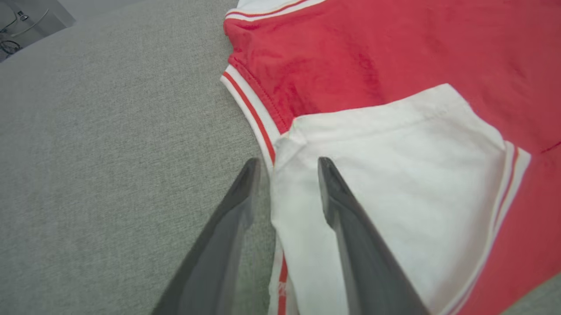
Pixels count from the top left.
Question: Camera-to-surface at column 429, row 163 range in centimetres? Tell me briefly.
Answer: Close to 12.5 cm.

Question: which is nearer, the surface at column 407, row 71 or the surface at column 275, row 289
Tell me briefly.
Answer: the surface at column 275, row 289

Question: I'd like the distance from the camera to the surface at column 292, row 200. In centimetres, please. Tell me briefly.
Answer: Roughly 12.5 cm from the viewpoint.

Question: what depth is the surface at column 463, row 84 at
In centimetres, please. Tell me briefly.
Answer: 14.8 cm from the camera.

Question: The surface at column 76, row 269: less than 25 cm from camera?
Answer: yep

